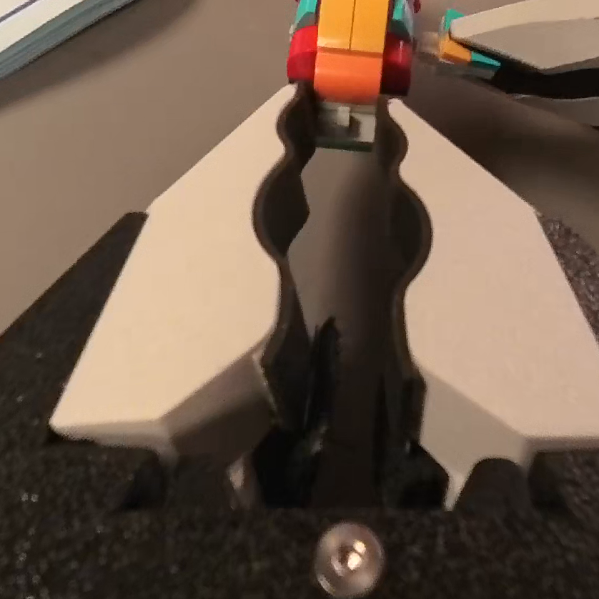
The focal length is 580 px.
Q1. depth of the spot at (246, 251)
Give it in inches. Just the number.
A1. 3.5

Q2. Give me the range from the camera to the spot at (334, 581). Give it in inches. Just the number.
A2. 2.3

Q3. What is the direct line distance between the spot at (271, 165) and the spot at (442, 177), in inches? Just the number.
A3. 1.2

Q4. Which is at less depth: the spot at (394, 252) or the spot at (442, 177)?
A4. spot at (442, 177)

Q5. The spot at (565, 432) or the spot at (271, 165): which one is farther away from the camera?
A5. spot at (271, 165)

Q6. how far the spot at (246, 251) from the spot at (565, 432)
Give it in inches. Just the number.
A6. 1.9

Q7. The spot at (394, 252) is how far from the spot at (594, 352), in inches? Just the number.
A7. 3.8

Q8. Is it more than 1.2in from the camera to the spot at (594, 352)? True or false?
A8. True

